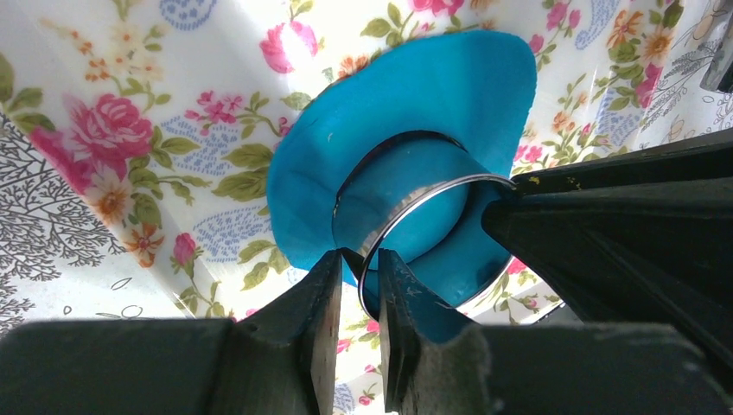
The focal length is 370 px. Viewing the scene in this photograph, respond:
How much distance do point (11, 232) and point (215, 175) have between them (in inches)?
2.30

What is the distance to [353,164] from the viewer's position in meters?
0.133

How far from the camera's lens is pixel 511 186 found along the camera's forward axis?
0.433ft

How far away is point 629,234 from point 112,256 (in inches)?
6.16

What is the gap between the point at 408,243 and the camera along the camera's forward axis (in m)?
0.155

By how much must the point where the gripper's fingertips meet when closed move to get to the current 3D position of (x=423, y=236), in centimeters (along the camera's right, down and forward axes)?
(2.5, -0.8, 0.6)

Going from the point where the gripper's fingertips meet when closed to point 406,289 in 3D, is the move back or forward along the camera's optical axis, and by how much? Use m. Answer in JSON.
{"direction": "back", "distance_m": 0.052}

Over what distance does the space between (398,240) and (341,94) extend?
63 mm

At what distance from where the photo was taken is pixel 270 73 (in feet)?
0.353

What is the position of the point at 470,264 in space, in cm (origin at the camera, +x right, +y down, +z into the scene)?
(4.2, 2.2, 15.4)

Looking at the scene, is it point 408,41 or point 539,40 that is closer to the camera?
point 408,41

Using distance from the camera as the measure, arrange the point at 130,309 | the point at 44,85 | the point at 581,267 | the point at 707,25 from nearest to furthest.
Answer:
the point at 44,85
the point at 581,267
the point at 130,309
the point at 707,25

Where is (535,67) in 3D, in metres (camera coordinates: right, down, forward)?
(0.065, -0.055, 0.142)

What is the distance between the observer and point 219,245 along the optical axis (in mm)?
135

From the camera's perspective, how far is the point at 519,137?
0.519 ft

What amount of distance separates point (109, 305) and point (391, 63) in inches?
5.14

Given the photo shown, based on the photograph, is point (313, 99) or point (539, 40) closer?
point (313, 99)

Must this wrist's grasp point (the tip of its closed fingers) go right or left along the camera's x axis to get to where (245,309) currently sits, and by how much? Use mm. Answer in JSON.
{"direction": "left", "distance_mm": 50}

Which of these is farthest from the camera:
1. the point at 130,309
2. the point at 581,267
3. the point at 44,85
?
the point at 130,309

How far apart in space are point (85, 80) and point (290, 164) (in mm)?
58

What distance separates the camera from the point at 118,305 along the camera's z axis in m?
0.134

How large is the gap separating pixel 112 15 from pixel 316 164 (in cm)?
6.6

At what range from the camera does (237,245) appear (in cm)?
13.9

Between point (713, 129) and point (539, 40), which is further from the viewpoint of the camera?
point (713, 129)

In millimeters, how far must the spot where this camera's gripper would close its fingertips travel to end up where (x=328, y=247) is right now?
15

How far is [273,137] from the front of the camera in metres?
0.119

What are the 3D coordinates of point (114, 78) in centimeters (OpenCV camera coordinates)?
(-6.5, -3.4, 9.4)
